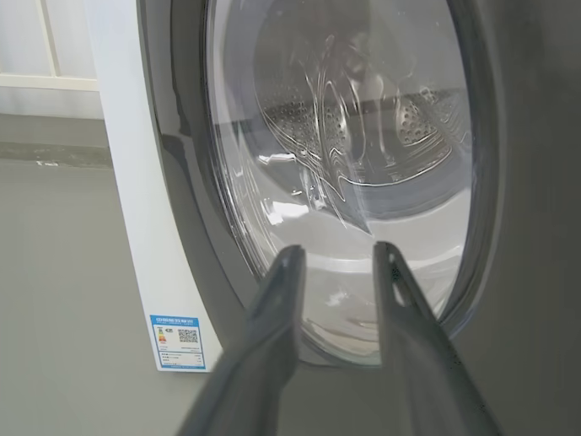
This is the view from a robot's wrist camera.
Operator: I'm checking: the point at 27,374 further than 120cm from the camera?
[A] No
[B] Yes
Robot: A
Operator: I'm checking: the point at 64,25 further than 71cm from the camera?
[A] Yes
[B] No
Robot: A
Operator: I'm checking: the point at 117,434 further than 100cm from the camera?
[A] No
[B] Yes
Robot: A
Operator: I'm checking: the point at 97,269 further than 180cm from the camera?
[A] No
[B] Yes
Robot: A
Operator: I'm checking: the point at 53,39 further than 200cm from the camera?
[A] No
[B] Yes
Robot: A
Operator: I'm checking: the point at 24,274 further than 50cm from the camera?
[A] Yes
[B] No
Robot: A
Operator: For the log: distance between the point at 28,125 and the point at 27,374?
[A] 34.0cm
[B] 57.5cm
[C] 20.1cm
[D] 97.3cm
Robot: D
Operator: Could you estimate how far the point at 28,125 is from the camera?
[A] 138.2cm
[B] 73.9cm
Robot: A
